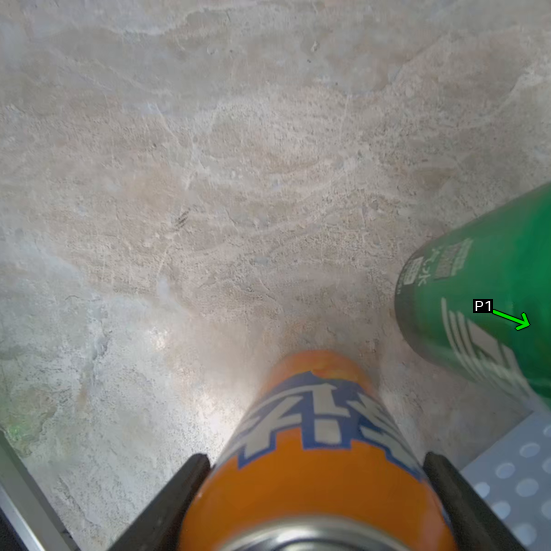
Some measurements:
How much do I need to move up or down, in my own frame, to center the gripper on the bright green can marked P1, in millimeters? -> Up 51 mm
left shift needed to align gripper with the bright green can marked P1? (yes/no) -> No
